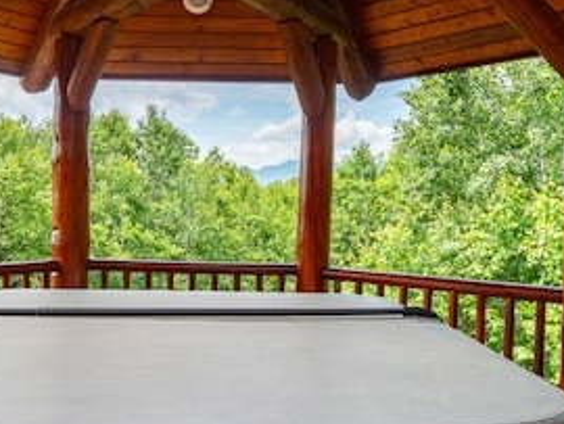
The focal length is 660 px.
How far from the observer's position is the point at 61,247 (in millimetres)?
4964

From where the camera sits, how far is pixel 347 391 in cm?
153

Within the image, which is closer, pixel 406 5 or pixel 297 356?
pixel 297 356

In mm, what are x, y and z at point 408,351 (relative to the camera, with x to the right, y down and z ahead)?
(344, 397, 1945)

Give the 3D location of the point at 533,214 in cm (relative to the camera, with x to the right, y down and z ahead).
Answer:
(458, 4, 1316)

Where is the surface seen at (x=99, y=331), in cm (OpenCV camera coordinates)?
(-60, 38, 206)

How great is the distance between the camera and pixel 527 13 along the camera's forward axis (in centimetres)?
351

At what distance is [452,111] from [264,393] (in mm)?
15218

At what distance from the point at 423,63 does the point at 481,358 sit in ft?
14.3

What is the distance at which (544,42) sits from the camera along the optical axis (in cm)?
355

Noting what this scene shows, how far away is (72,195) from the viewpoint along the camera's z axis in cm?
500

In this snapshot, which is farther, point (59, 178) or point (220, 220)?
point (220, 220)

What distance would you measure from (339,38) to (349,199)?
13155 mm

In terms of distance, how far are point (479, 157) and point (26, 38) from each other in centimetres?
1200

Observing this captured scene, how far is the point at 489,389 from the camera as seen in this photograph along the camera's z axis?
1.63 meters

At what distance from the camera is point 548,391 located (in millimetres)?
1659

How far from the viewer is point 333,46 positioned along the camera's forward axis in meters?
5.58

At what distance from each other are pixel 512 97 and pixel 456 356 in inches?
572

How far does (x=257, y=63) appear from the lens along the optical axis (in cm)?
622

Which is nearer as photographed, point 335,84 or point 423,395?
point 423,395

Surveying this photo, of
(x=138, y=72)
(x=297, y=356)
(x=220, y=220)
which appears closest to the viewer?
(x=297, y=356)

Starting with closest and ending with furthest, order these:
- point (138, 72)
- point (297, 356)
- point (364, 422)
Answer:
1. point (364, 422)
2. point (297, 356)
3. point (138, 72)

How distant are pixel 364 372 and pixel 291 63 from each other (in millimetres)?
3750
